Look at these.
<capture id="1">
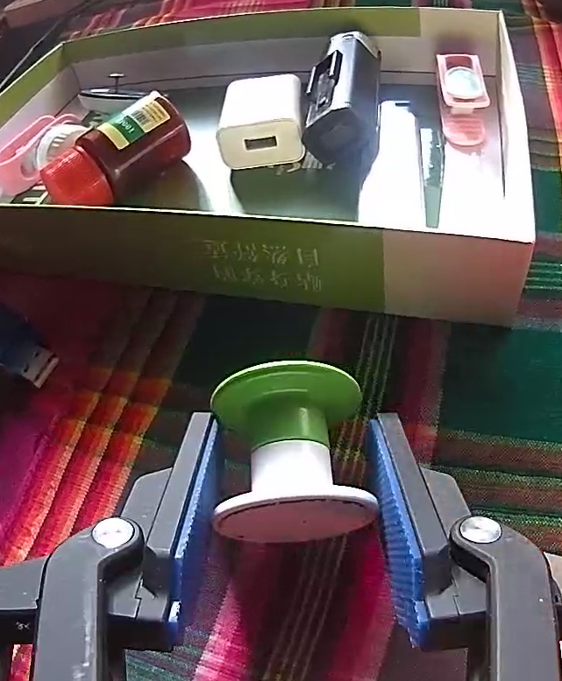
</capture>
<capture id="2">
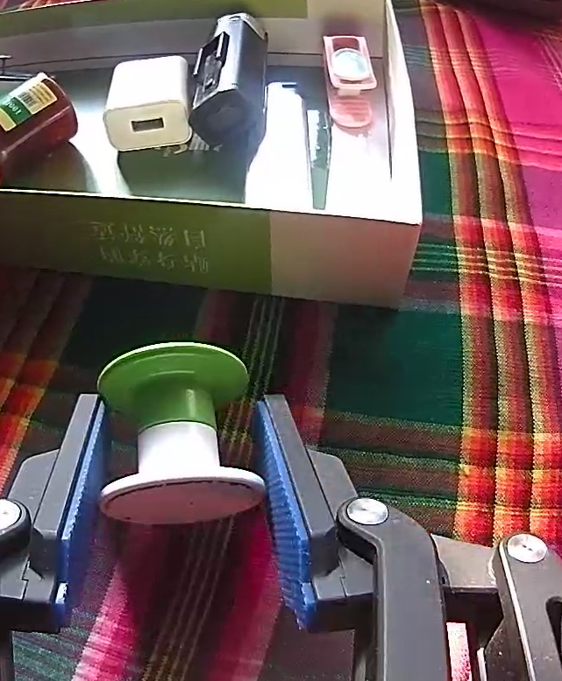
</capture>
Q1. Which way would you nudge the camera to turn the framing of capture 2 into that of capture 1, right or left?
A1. left

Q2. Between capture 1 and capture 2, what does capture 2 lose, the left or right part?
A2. left

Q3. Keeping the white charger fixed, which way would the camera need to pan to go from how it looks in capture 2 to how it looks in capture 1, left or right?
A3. left

